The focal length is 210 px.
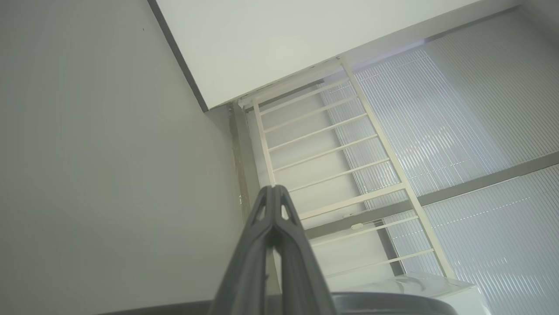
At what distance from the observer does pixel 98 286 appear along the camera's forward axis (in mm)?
505

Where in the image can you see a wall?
(108, 153)

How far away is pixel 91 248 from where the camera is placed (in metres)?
0.521

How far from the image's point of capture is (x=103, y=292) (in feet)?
1.678

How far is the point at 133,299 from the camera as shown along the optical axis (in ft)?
1.898

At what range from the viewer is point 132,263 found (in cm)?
61.6

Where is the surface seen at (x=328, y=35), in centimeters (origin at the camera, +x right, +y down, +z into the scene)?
(27.4, -66.3, 118.6)

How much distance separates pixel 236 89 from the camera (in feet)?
4.233

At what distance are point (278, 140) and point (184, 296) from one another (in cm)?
99.5

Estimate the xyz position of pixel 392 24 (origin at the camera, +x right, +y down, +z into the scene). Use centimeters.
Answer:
(60.7, -69.1, 111.6)

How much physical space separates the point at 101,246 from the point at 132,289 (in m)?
0.156

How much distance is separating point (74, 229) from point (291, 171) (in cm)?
102.5

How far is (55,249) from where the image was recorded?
0.448 m

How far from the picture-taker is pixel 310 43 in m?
1.215
